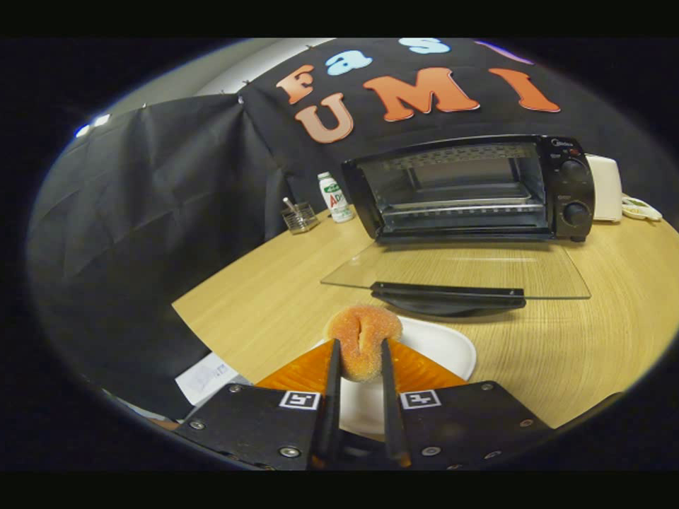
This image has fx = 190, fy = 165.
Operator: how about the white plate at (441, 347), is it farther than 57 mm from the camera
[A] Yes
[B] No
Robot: A
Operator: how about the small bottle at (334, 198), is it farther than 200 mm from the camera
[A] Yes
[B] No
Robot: A
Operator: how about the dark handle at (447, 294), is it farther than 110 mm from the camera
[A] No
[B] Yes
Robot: B
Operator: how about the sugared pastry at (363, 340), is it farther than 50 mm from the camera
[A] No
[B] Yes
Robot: B
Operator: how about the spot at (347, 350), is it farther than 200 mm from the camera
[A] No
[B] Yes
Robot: A
